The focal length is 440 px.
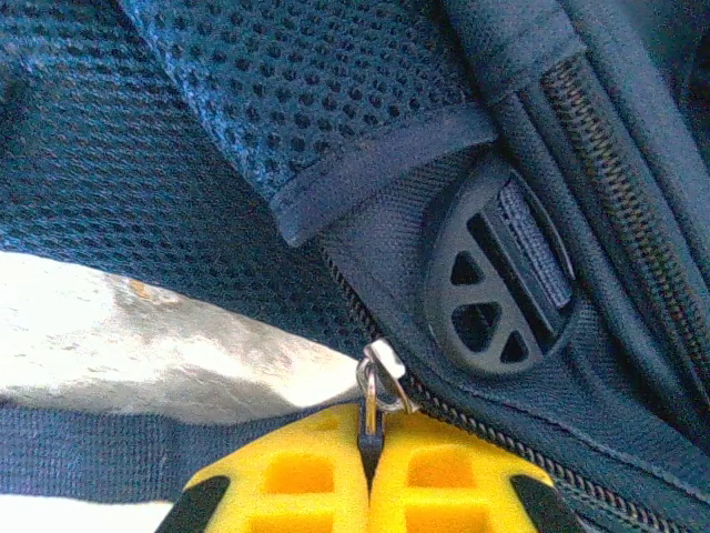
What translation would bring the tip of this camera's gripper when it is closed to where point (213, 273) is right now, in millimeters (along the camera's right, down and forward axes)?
(-38, -33, 14)

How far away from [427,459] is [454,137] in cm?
5.4

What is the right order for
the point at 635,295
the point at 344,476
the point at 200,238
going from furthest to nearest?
the point at 200,238 → the point at 635,295 → the point at 344,476

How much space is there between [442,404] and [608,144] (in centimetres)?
5.3

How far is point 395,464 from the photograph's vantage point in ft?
0.217

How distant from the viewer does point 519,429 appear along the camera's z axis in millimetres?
71

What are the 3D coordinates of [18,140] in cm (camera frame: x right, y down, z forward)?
(-7.6, -2.8, 9.5)

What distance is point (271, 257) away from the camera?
0.362ft

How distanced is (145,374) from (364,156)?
89mm

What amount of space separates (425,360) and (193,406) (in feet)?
0.266

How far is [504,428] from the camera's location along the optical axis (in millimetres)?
70

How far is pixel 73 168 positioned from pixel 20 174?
0.037ft

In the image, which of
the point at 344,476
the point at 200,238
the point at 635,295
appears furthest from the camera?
the point at 200,238

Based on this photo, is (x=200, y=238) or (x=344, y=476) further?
(x=200, y=238)

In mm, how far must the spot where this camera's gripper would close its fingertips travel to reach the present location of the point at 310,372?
39

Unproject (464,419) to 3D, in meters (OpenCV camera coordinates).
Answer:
(0.017, 0.025, 0.072)

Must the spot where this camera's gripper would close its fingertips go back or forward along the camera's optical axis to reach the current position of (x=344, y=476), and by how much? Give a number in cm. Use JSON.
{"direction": "back", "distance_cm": 3.0}

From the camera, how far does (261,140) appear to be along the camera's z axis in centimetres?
6.9

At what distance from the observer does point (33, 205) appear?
97mm

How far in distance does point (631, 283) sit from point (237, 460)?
78mm

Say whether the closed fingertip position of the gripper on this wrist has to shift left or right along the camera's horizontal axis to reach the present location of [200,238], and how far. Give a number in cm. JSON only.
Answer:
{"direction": "left", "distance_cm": 4.0}

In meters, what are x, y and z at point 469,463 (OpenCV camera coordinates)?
(0.017, 0.030, 0.067)

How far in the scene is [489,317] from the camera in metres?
0.076

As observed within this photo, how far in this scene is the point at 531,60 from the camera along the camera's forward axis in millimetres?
72

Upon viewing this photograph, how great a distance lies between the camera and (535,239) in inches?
3.16

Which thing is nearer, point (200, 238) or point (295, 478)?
point (295, 478)
